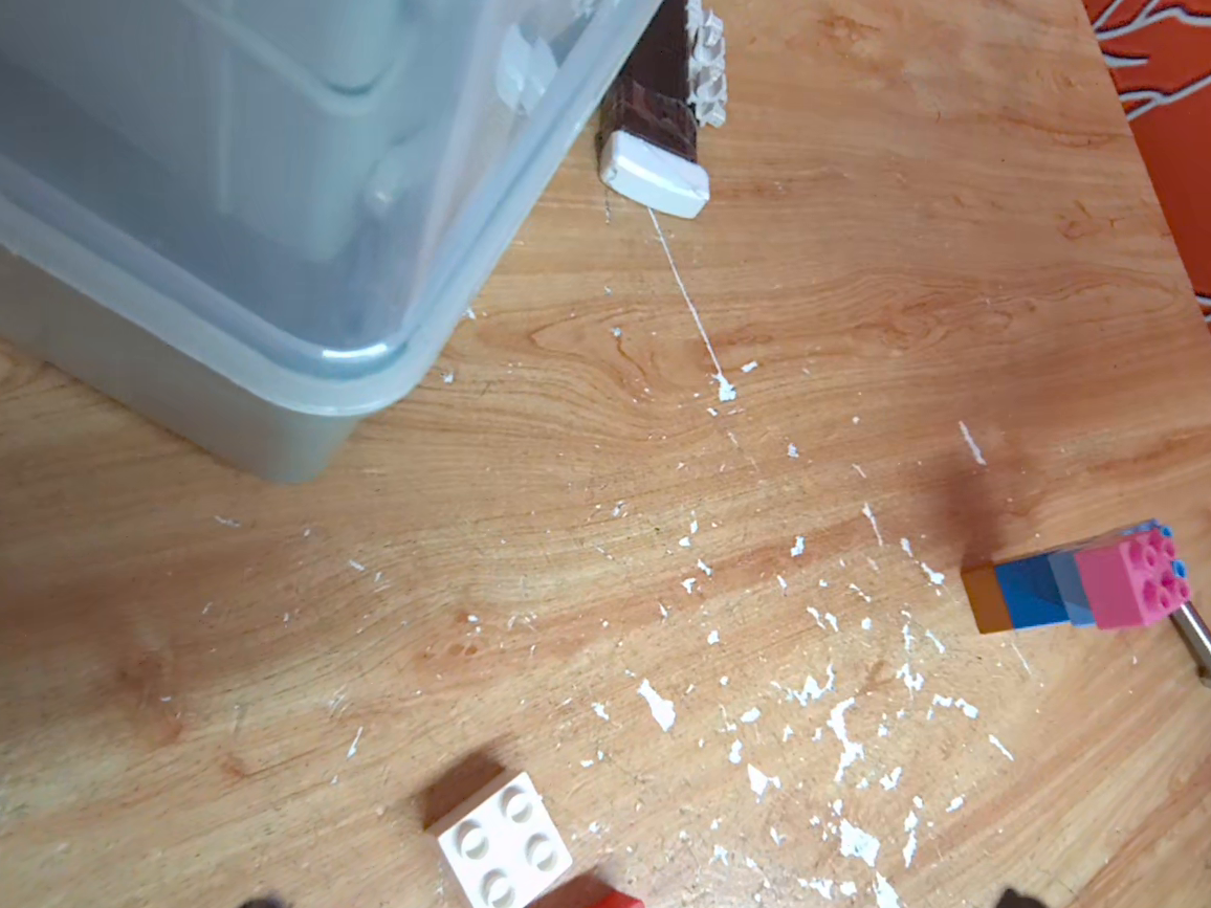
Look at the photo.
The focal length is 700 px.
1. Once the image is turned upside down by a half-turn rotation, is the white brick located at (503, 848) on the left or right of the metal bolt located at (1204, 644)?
Right
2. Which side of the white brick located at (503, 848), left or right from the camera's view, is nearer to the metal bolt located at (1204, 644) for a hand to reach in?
Right
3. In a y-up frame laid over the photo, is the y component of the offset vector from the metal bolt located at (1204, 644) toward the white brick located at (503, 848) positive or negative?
Negative
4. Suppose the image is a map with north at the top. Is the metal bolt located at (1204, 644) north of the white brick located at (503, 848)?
Yes
